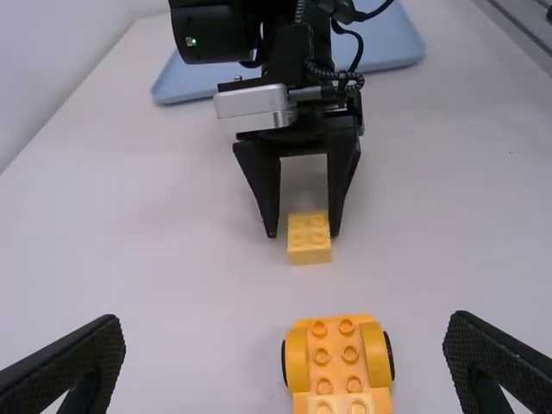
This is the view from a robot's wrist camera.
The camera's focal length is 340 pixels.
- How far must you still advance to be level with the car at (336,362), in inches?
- Approx. 2.4 in
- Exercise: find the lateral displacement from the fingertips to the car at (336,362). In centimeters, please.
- 2.9 cm to the right
